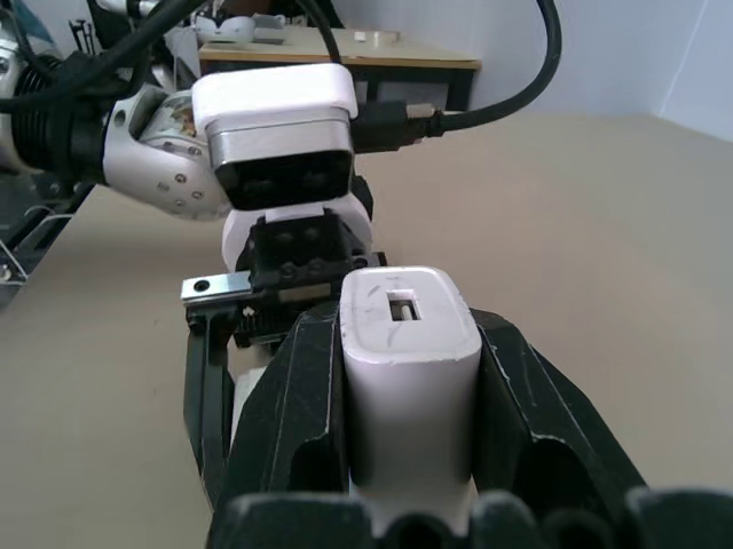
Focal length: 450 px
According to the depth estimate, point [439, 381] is 0.07 metres from the camera.
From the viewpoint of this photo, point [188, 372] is 0.15 metres away.
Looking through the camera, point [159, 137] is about 0.23 metres away.
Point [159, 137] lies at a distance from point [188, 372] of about 0.14 metres.
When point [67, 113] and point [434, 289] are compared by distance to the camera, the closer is point [434, 289].
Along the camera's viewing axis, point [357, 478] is 0.08 metres out.
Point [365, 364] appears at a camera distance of 0.07 metres.
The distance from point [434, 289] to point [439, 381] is 0.02 metres.
